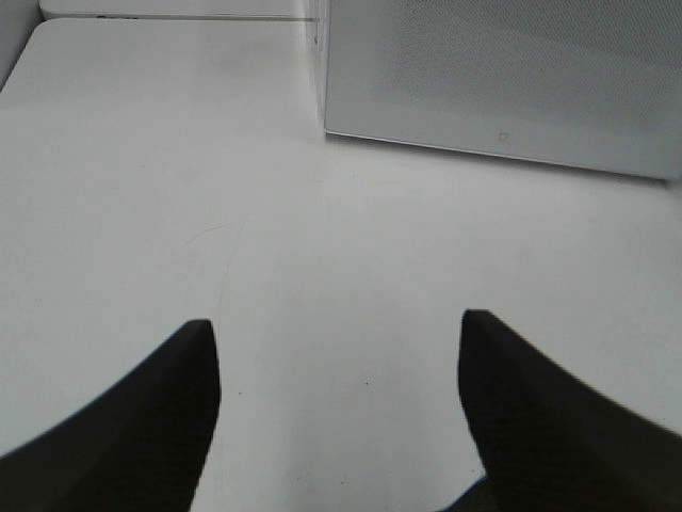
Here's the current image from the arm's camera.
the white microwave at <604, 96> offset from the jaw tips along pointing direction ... 339 millimetres.
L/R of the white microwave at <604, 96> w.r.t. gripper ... Right.
